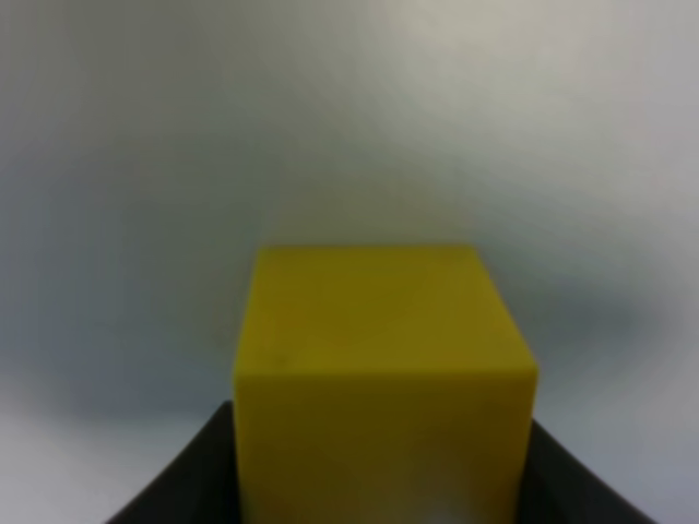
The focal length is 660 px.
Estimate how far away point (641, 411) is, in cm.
13.7
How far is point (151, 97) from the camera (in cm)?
10.8
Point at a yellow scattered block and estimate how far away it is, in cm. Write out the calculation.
Pixel: (382, 372)
Opposite edges: (235, 384), (535, 384)
Span in the image = 535 - 235 = 300 px
True span ≈ 4.1 cm
Depth = focal length × true span / span in the image = 660 × 4.1 / 300 = 9.0 cm
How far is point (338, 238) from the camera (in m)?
0.12
